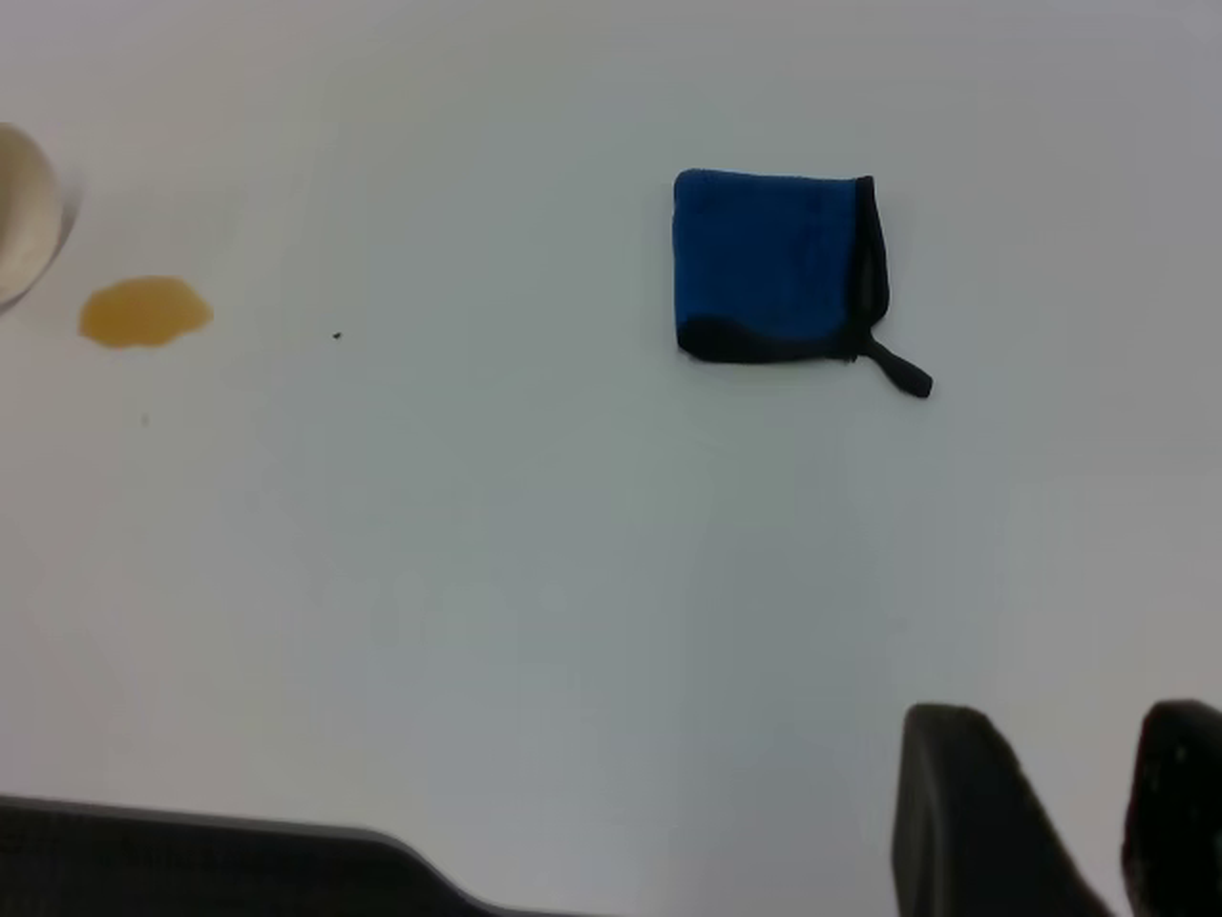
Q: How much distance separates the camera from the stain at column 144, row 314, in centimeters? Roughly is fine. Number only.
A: 59
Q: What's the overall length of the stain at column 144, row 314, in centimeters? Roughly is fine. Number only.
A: 7
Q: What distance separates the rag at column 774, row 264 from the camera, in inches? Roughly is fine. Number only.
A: 24
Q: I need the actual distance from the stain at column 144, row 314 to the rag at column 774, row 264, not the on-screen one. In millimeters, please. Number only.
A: 322
